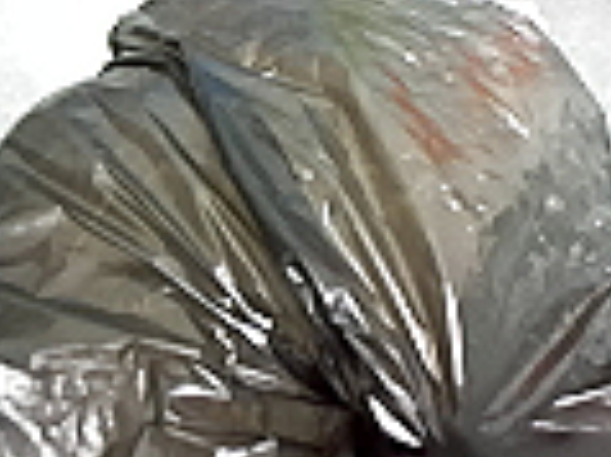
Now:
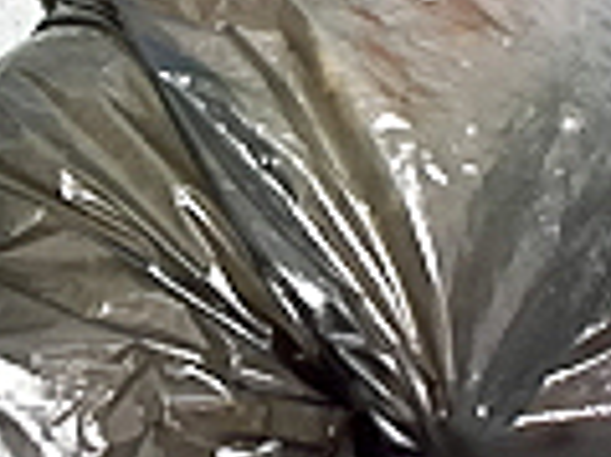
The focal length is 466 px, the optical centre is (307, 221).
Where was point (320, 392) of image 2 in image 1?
moved
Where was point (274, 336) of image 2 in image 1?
moved
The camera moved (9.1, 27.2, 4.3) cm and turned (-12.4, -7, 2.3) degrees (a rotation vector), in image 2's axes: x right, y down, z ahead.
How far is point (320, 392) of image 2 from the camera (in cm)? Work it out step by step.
Match in image 1: it moved, so can't triangulate
Depth ≈ 12.1 cm
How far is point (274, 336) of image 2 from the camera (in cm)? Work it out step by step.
Match in image 1: it moved, so can't triangulate
Depth ≈ 12.3 cm
